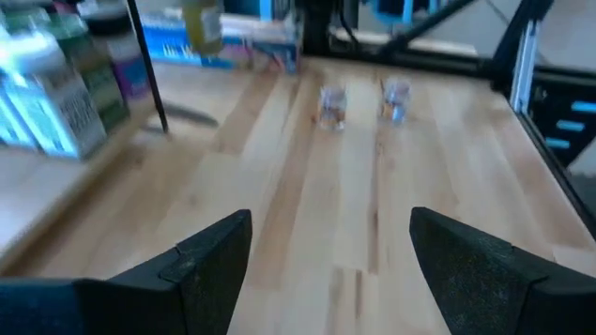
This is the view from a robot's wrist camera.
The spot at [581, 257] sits 30.3 centimeters from the camera.
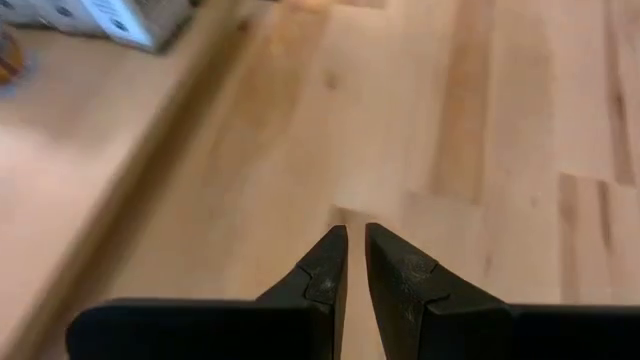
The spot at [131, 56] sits 20.3 centimeters from the camera.
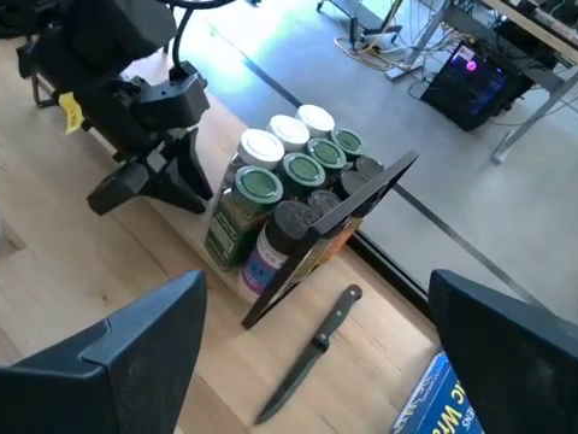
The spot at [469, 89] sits 286.3 centimeters from the camera.
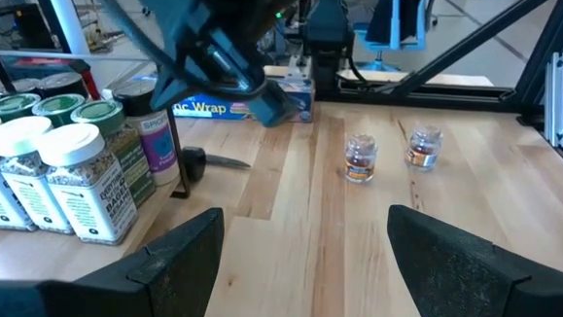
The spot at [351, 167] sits 42.0 centimeters from the camera.
